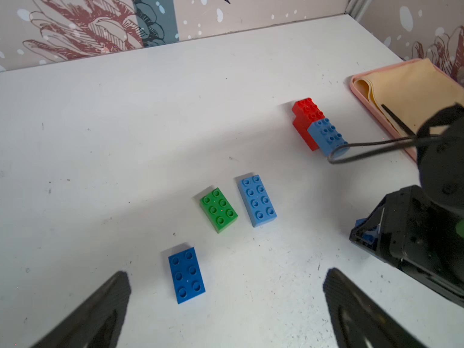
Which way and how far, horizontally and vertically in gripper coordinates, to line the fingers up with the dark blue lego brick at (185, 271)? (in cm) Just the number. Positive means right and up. [-4.4, -12.3]
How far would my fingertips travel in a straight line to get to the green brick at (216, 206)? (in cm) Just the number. 18.1
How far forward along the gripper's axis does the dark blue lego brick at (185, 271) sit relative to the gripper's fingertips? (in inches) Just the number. 3.7
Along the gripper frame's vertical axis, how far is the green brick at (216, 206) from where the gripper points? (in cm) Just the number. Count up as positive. -8.6
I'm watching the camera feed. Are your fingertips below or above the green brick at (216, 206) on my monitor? below
